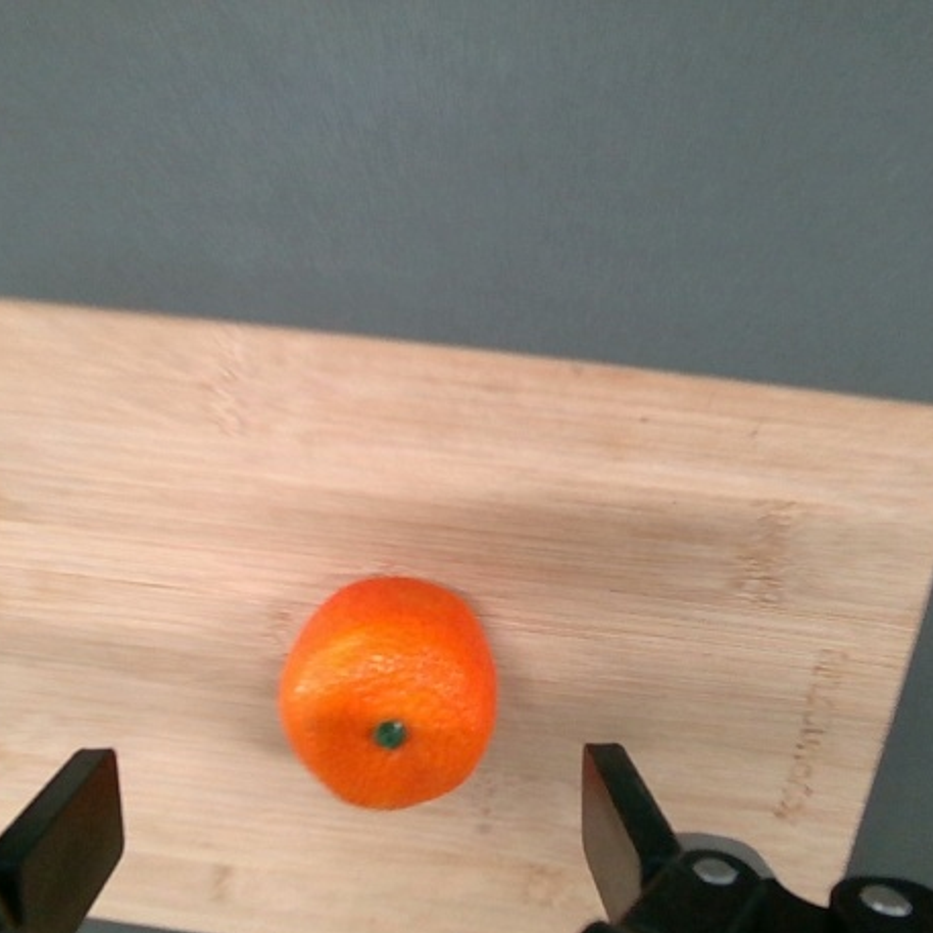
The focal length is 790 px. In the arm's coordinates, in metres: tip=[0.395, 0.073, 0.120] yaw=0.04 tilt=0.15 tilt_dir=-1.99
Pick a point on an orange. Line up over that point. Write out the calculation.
Orange: pixel (386, 682)
Going straight down, the gripper lands at: (380, 676)
Error right in the image ≈ 0.002 m
Error up in the image ≈ -0.002 m
Image right, in the arm's axes = (cos(yaw), sin(yaw)) = (cos(0.04), sin(0.04)) = (0.999, 0.040)
Image up, in the arm's axes = (-sin(yaw), cos(yaw)) = (-0.040, 0.999)
Move = error right × image right + error up × image up = 0.002 × (0.999, 0.040) + (-0.002) × (-0.040, 0.999) = (0.002, -0.002) m
Goal = tip + move = (0.395, 0.073) + (0.002, -0.002) = (0.397, 0.071) m
Distance to move = √(0.002² + (-0.002)²) = 0.003 m
Lined up to begin with (within 0.02 m)? 0.003 < 0.02, so yes
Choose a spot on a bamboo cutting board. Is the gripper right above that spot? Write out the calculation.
Bamboo cutting board: pixel (695, 560)
Going straight down, the gripper lands at: (380, 676)
Error right in the image ≈ 0.101 m
Error up in the image ≈ 0.016 m
Image right, in the arm's axes = (cos(yaw), sin(yaw)) = (cos(0.04), sin(0.04)) = (0.999, 0.040)
Image up, in the arm's axes = (-sin(yaw), cos(yaw)) = (-0.040, 0.999)
Move = error right × image right + error up × image up = 0.101 × (0.999, 0.040) + 0.016 × (-0.040, 0.999) = (0.100, 0.020) m
Goal = tip + move = (0.395, 0.073) + (0.100, 0.020) = (0.495, 0.093) m
Distance to move = √(0.100² + 0.020²) = 0.102 m
Lined up (within 0.02 m)? 0.102 ≥ 0.02, so no
